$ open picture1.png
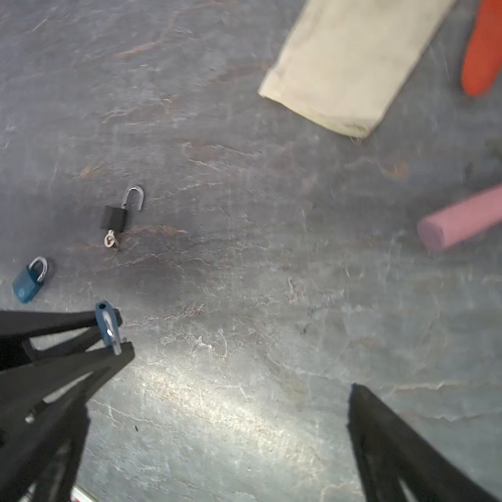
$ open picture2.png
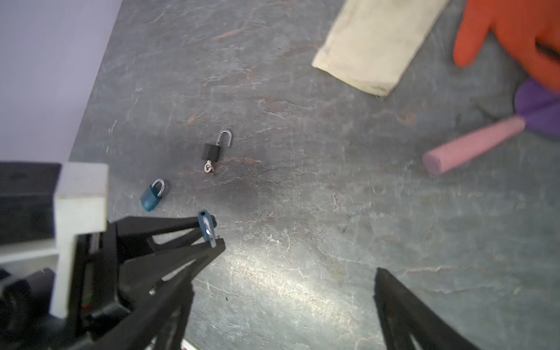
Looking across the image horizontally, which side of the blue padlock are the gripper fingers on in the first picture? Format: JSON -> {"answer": "right"}
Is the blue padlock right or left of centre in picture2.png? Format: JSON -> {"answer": "left"}
